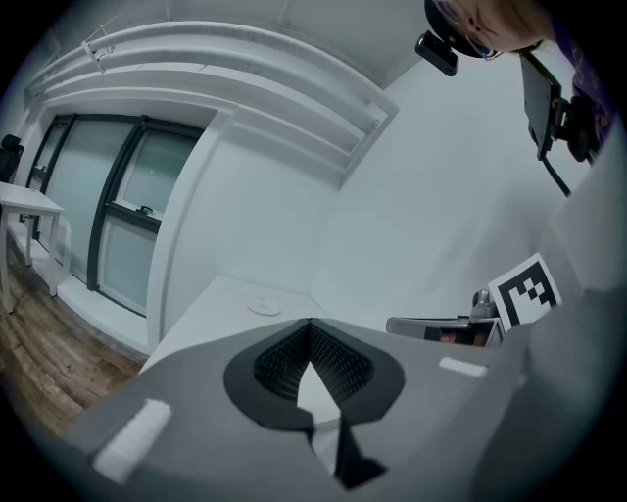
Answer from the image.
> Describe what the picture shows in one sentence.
A fisheye view over a dark gripper shows a white-walled room with dark-framed windows, a wooden floor, a white table, a black-and-white square marker and part of a person at the top right.
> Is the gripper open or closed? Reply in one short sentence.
The gripper's fingertips look closed together, with a gap between the curved fingers behind them.
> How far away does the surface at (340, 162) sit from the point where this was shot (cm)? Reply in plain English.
108.0 cm, roughly.
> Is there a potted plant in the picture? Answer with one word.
No
